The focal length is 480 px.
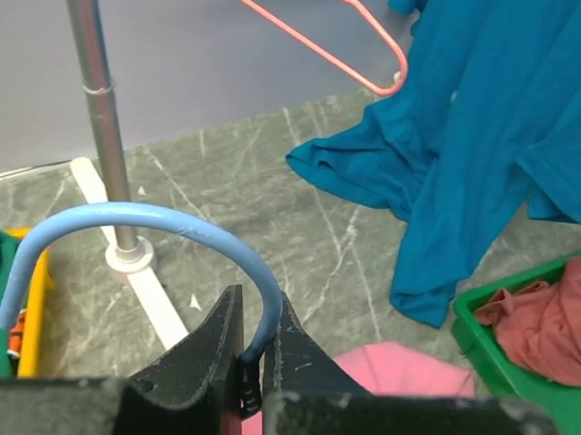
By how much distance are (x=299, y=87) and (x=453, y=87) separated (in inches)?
10.18

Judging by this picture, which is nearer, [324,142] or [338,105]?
[324,142]

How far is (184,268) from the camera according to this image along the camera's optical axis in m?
0.588

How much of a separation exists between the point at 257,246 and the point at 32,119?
1.137ft

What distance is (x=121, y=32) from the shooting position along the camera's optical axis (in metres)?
0.610

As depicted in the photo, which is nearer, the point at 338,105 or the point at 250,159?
the point at 250,159

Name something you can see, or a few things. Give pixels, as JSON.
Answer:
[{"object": "hanger", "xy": [135, 221]}]

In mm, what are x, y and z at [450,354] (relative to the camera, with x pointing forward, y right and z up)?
(548, 185, -159)

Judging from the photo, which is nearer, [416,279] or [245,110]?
[416,279]

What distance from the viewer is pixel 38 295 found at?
1.573ft

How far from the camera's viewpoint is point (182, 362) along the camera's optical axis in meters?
0.086

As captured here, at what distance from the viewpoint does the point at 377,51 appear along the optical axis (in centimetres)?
83.7

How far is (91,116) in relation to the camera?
410mm

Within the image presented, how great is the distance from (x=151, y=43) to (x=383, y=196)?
37.7 centimetres

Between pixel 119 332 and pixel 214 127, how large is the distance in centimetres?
37.1

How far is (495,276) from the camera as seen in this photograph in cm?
63.0

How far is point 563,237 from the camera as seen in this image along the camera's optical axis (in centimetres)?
68.8

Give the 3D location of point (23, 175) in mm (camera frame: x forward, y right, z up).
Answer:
(659, -372, 59)
